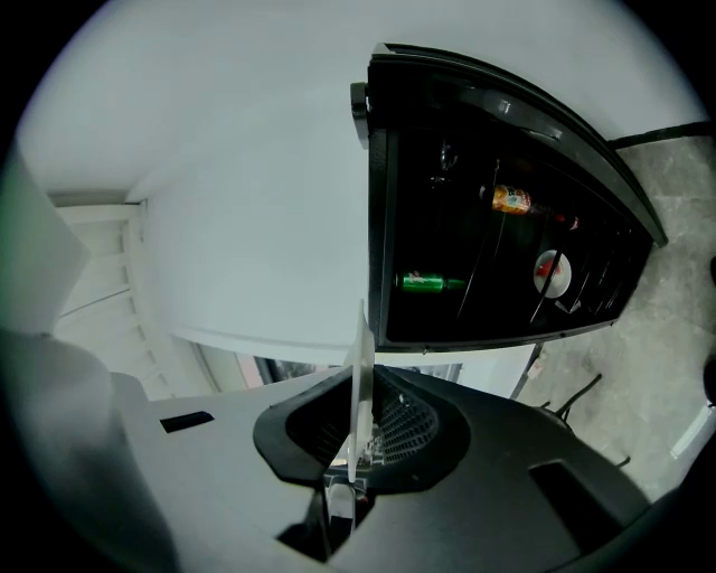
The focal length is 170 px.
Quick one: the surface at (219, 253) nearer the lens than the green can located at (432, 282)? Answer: No.
